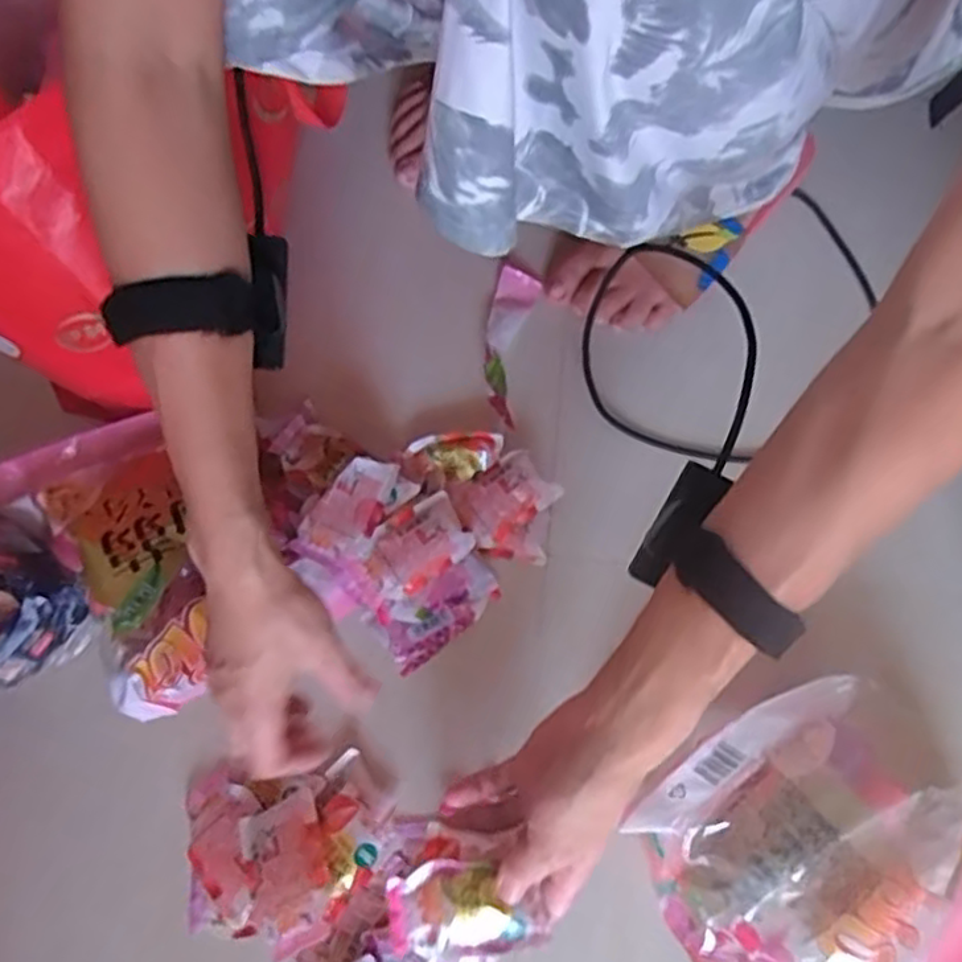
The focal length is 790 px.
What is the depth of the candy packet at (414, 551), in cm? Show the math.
Opposite edges: (368, 569), (457, 515)
Actual size: about 6.9 cm
Size in pixels = sqrt((457 - 368)^2 + (569 - 515)^2) = 104 px
Depth = focal length * actual size / size in pixels = 790 * 6.9 / 104 = 52.4 cm
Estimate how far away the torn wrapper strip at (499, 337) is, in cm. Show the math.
Opposite edges: (523, 267), (494, 409)
Actual size: about 11.0 cm
Size in pixels = sqrt((523 - 494)^2 + (409 - 267)^2) = 145 px
Depth = focal length * actual size / size in pixels = 790 * 11.0 / 145 = 59.9 cm
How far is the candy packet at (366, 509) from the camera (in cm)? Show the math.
Opposite edges: (396, 464), (321, 555)
Actual size: about 7.9 cm
Size in pixels = sqrt((396 - 321)^2 + (555 - 464)^2) = 118 px
Depth = focal length * actual size / size in pixels = 790 * 7.9 / 118 = 52.9 cm
